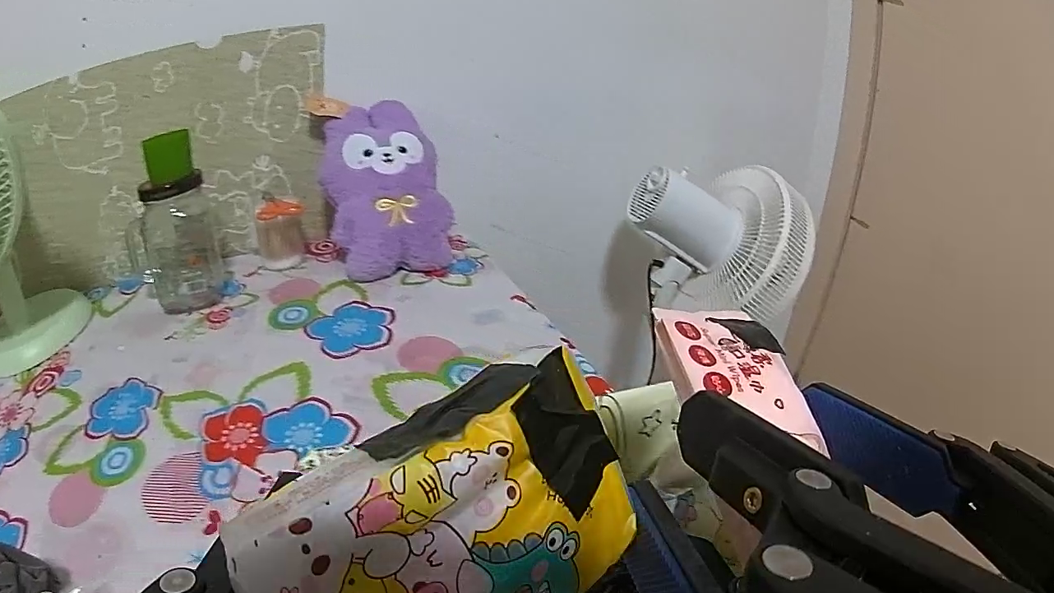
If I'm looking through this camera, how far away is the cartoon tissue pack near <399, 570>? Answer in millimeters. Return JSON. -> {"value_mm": 76}
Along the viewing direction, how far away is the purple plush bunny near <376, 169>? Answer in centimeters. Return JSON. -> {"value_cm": 52.4}
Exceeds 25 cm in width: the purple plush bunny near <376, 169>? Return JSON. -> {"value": false}
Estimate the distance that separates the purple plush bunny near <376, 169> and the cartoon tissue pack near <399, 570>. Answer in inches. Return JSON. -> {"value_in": 20.1}
